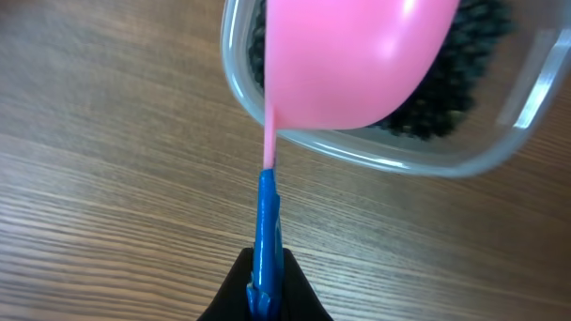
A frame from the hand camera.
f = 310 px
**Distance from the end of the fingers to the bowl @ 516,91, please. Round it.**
16 centimetres

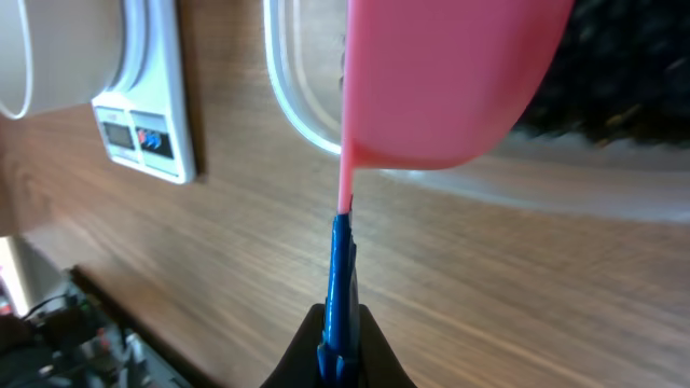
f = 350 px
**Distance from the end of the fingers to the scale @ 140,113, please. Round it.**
30 centimetres

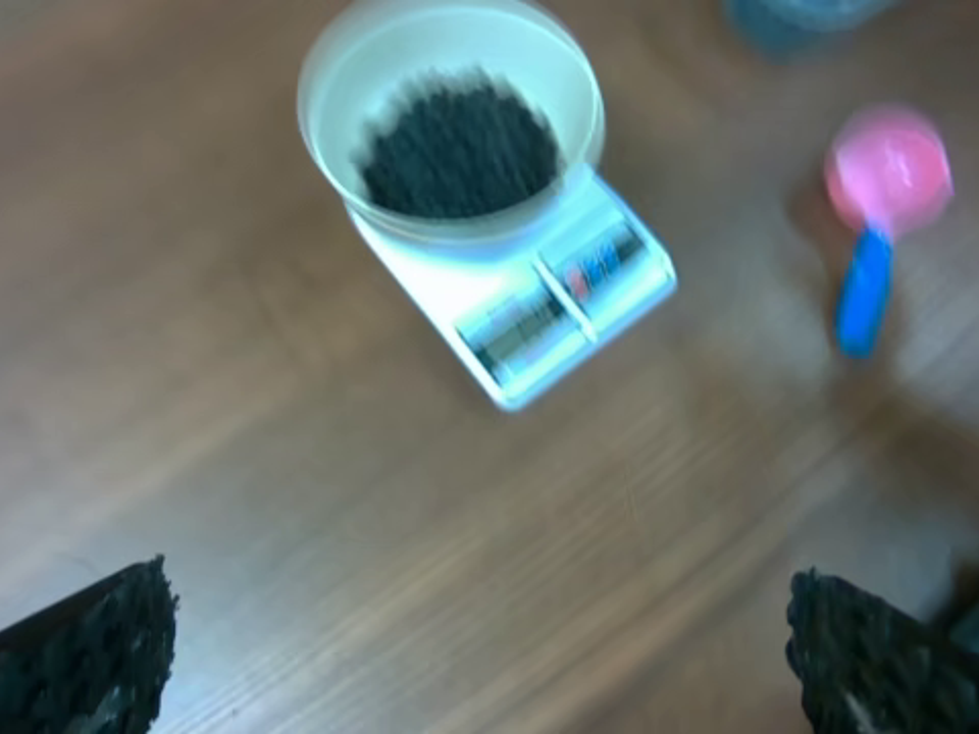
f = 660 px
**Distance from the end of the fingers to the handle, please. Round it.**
43 centimetres

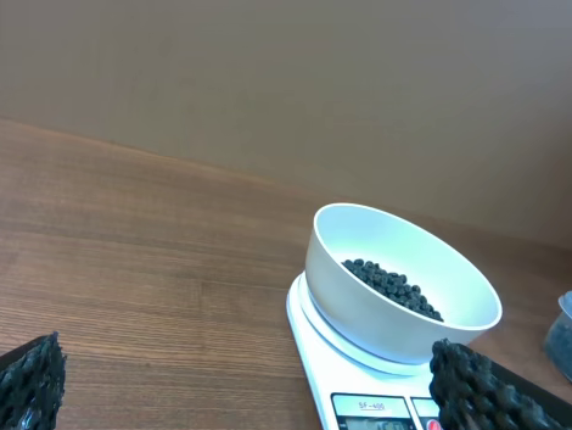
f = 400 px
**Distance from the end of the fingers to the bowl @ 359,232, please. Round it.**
33 centimetres

